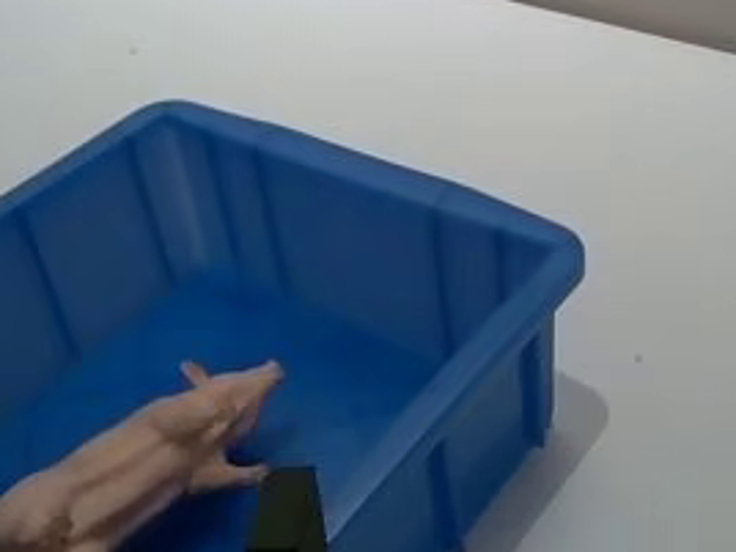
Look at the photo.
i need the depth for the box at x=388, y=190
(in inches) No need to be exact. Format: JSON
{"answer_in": 14}
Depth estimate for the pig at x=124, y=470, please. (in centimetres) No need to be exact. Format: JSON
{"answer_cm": 31}
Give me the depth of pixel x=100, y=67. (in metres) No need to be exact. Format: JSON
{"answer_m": 0.58}
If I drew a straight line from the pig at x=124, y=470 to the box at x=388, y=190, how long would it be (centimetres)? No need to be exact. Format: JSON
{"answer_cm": 11}
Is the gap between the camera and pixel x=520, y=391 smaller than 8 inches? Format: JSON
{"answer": false}
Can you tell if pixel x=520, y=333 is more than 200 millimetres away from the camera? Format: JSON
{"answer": true}
